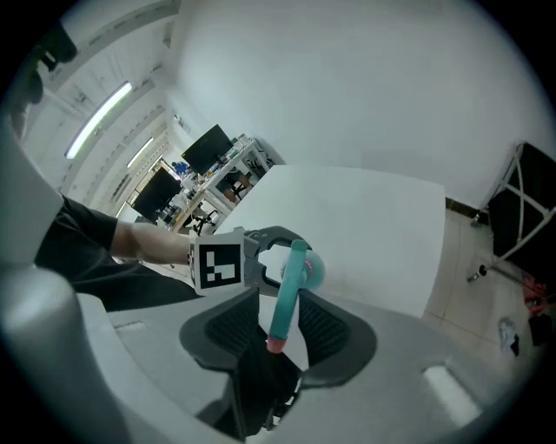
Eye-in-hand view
The point at 305,147 is more remote from the camera than the point at 283,223 by 84 cm.
The range from the camera to the point at 319,214 is 42 cm.
In this image, the depth of the point at 349,155 is roughly 106 cm.
The point at 261,124 lies at roughly 135 cm from the camera.
Seen from the camera, the point at 257,107 lies at a depth of 113 cm.
The estimated depth of the point at 298,184 from the camera is 56 cm.
